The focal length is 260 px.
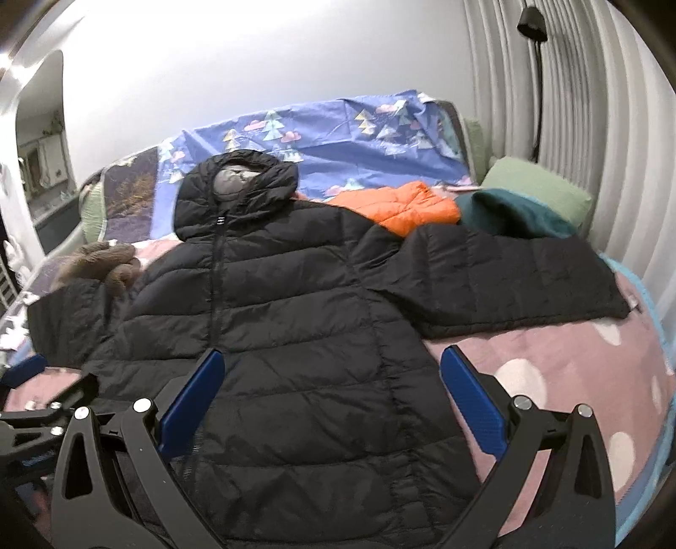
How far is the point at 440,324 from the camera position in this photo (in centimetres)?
25.5

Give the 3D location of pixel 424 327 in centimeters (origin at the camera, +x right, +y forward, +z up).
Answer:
(9.6, 25.8, -5.7)

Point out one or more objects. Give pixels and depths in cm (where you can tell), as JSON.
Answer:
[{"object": "orange puffer jacket", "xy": [402, 208], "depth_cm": 40.1}, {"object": "pink dotted cover", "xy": [562, 371]}, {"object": "green pillow", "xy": [537, 185], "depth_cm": 72.3}, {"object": "teal garment", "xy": [516, 214], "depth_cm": 33.7}]

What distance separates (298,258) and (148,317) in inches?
8.96

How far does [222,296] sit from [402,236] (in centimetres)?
27.1

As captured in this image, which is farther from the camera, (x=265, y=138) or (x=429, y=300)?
(x=265, y=138)

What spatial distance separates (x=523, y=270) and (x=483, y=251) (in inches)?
2.55

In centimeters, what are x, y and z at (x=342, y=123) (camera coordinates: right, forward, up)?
(3.7, 102.0, 66.9)

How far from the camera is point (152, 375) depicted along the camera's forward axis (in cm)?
22.5

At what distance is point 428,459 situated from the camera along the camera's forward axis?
13.8 centimetres

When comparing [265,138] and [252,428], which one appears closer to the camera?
[252,428]

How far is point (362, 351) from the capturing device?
0.755 feet

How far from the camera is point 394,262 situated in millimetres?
320

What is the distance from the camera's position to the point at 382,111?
1.00 metres

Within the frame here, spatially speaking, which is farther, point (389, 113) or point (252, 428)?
point (389, 113)

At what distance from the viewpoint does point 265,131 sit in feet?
3.33

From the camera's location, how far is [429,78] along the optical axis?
108.0cm

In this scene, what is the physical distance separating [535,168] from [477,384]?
1138mm
